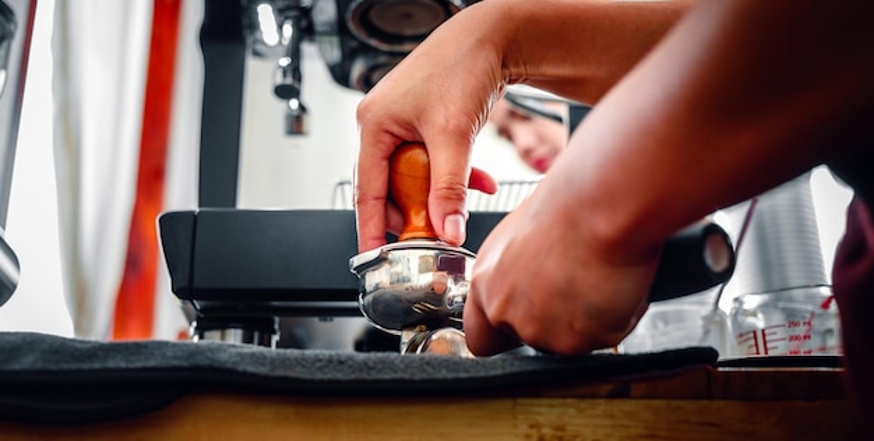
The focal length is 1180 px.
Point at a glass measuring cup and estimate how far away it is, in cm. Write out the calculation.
Pixel: (786, 323)
Edge pixels: (730, 325), (839, 321)
Span in the image = √((839 − 730)² + (325 − 321)²) = 109 px
Actual span ≈ 8.1 cm
Depth = focal length × actual span / span in the image = 1180 × 8.1 / 109 = 87.7 cm
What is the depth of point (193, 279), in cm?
81.9
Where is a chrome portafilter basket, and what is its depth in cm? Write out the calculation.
Pixel: (444, 270)
Edge pixels: (352, 270), (732, 261)
Span in the image = √((732 − 352)² + (270 − 261)²) = 380 px
Actual span ≈ 20.8 cm
Depth = focal length × actual span / span in the image = 1180 × 20.8 / 380 = 64.6 cm
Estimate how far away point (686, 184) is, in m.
0.463
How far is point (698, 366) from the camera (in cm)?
54.4
